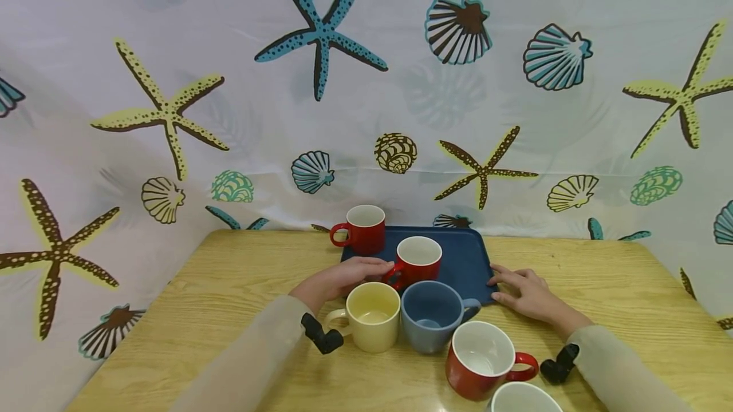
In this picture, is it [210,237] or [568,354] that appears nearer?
[568,354]

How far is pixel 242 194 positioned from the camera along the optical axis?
62.9cm

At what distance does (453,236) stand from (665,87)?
45.6 cm

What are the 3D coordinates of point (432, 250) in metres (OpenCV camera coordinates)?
(0.079, 0.090, 0.534)

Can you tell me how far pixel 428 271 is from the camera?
0.548 meters

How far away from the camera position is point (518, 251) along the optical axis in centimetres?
66.6

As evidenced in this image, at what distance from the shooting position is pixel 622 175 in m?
0.580

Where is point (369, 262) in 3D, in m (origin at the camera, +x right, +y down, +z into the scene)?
(-0.030, 0.110, 0.514)

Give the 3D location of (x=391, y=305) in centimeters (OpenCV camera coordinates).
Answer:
(0.7, 18.1, 48.9)

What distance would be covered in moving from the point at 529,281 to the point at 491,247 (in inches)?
6.32

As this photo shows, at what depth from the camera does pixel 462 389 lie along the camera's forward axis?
42.6 centimetres

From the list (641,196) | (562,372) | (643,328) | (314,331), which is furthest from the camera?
(641,196)

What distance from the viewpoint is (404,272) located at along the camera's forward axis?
546 millimetres

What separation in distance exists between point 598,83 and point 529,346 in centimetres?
46.7

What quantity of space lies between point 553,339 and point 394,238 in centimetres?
36.4

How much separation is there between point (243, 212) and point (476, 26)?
607 mm

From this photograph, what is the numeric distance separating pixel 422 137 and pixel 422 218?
0.747 ft

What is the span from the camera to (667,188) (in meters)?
0.594

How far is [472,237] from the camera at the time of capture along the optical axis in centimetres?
68.6

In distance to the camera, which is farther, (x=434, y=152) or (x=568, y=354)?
(x=434, y=152)

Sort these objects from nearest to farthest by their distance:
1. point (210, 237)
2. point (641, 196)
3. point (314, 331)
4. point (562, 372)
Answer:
point (314, 331), point (562, 372), point (641, 196), point (210, 237)

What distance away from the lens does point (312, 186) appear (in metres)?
0.636
